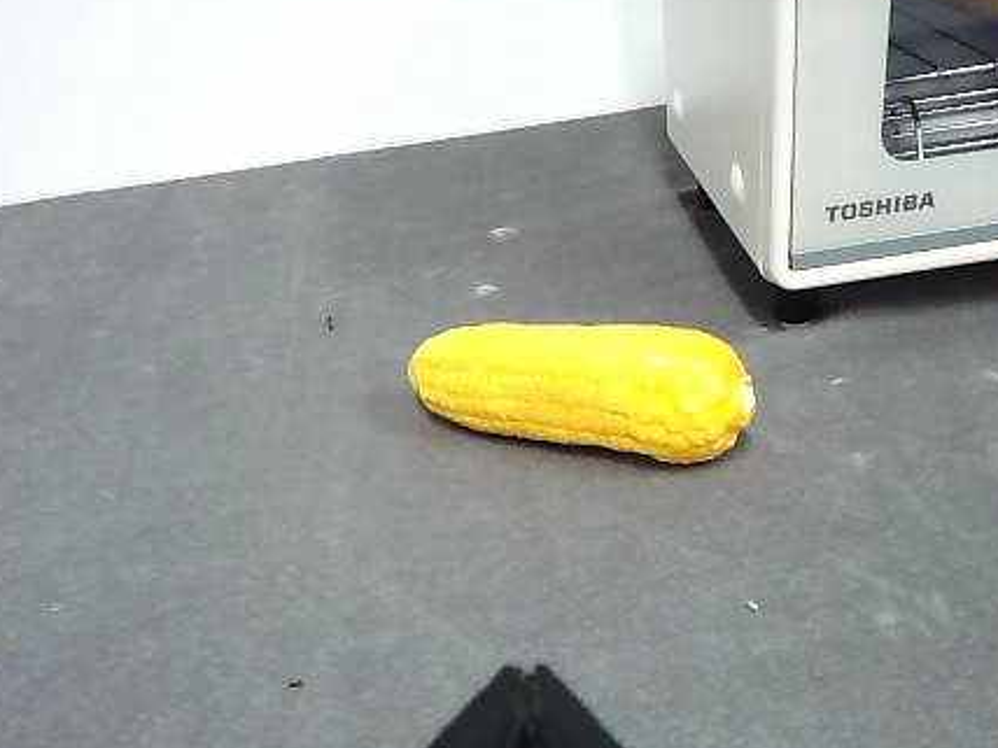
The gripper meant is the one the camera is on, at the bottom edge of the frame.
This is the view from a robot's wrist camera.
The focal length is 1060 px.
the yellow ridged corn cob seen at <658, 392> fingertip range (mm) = 232
